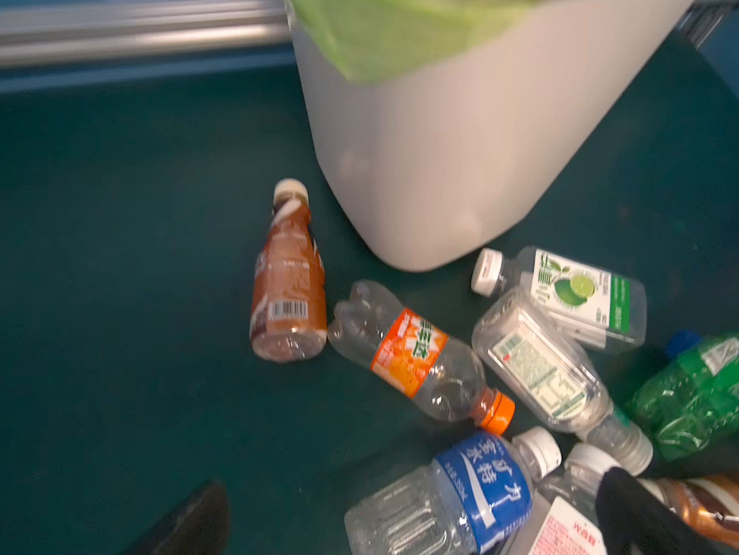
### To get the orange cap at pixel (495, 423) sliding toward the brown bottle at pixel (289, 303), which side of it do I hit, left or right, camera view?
right

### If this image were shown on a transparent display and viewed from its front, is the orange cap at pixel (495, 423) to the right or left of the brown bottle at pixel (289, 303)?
right

